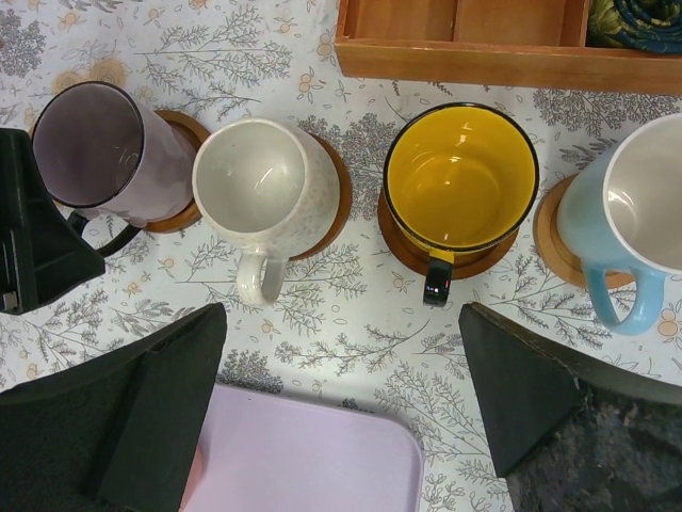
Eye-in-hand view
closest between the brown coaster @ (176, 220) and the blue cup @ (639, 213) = The blue cup
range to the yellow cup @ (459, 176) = 0.323 m
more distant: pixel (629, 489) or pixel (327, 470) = Pixel (327, 470)
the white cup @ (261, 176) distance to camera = 0.336 m
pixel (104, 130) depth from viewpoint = 0.324 m
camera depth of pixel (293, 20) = 0.364 m
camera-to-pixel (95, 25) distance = 0.397 m
